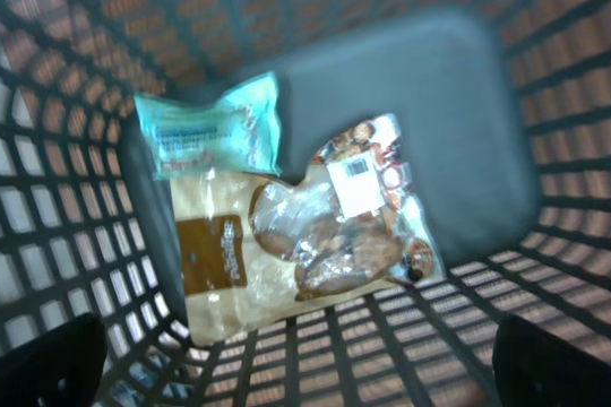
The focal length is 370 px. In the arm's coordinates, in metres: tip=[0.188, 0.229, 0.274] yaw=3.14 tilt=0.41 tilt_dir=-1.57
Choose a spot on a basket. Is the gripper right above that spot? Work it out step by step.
Basket: at (523, 107)
Spot straight below the gripper: (293, 229)
Error right in the picture ≈ 0.201 m
Error up in the picture ≈ 0.110 m
Picture right, in the arm's axes = (cos(yaw), sin(yaw)) = (cos(3.14), sin(3.14)) = (-1.000, 0.002)
Picture up, in the arm's axes = (-sin(yaw), cos(yaw)) = (-0.002, -1.000)
Move = error right · picture right + error up · picture up = 0.201 · (-1.000, 0.002) + 0.110 · (-0.002, -1.000) = (-0.201, -0.110) m
New position = tip + move = (0.188, 0.229) + (-0.201, -0.110) = (-0.013, 0.119) m
Length of the move = √((-0.201)² + (-0.110)²) = 0.229 m
Lined up (within 0.02 m)? 0.229 ≥ 0.02, so no
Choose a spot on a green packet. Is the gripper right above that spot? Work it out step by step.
Green packet: at (221, 136)
Spot straight below the gripper: (293, 229)
Error right in the picture ≈ -0.063 m
Error up in the picture ≈ 0.082 m
Picture right, in the arm's axes = (cos(yaw), sin(yaw)) = (cos(3.14), sin(3.14)) = (-1.000, 0.002)
Picture up, in the arm's axes = (-sin(yaw), cos(yaw)) = (-0.002, -1.000)
Move = error right · picture right + error up · picture up = -0.063 · (-1.000, 0.002) + 0.082 · (-0.002, -1.000) = (0.063, -0.082) m
New position = tip + move = (0.188, 0.229) + (0.063, -0.082) = (0.251, 0.147) m
Length of the move = √(0.063² + (-0.082)²) = 0.103 m
Lined up (within 0.02 m)? 0.103 ≥ 0.02, so no
